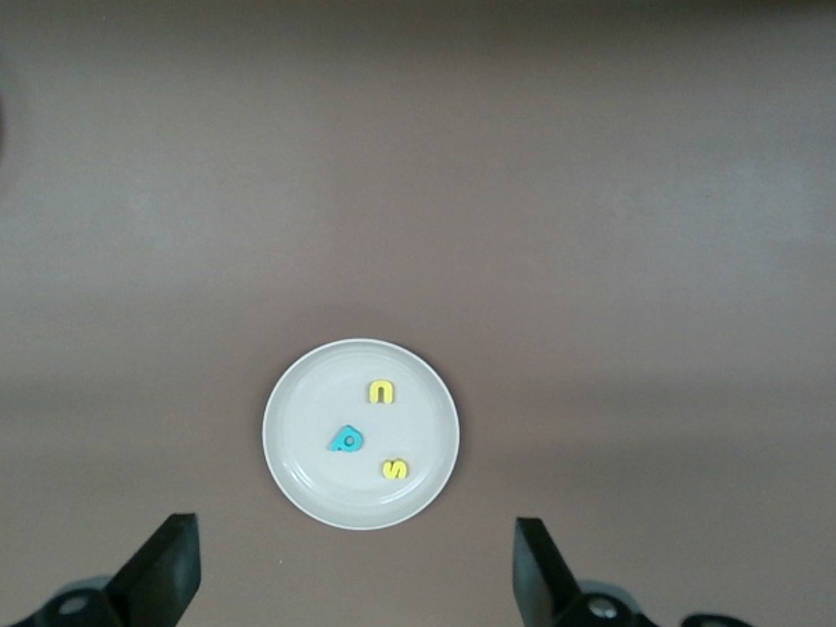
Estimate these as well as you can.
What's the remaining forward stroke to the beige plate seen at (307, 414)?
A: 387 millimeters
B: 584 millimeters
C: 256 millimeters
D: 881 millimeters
A: 387 millimeters
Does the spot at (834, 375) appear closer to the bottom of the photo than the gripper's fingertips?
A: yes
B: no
B: no
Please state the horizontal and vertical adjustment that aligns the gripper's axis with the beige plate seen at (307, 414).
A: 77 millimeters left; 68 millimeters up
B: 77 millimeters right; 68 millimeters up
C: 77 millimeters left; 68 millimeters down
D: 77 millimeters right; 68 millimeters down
C: 77 millimeters left; 68 millimeters down
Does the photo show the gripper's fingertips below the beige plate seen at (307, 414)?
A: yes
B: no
A: yes
